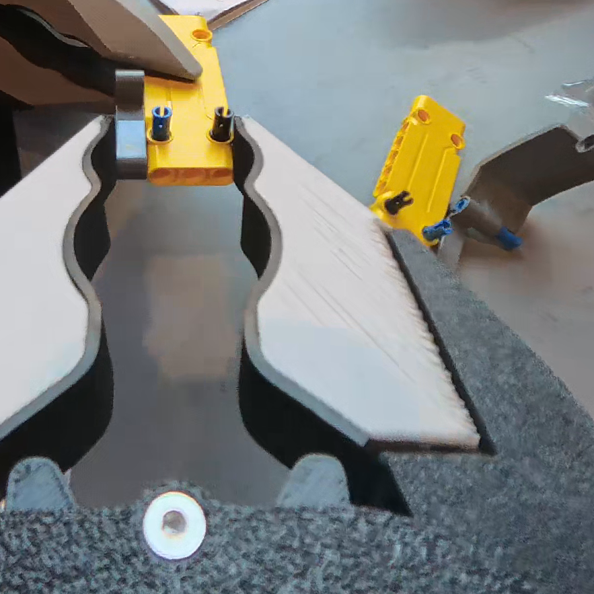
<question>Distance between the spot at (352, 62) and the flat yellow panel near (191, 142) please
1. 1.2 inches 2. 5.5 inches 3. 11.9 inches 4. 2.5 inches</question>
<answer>2</answer>
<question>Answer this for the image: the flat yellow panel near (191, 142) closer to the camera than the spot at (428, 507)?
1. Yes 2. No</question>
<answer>2</answer>
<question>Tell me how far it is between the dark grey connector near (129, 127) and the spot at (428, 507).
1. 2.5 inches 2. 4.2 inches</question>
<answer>2</answer>
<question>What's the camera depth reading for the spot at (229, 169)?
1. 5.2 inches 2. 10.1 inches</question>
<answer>1</answer>
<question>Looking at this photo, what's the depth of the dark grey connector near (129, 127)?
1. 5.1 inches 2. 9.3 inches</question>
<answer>1</answer>
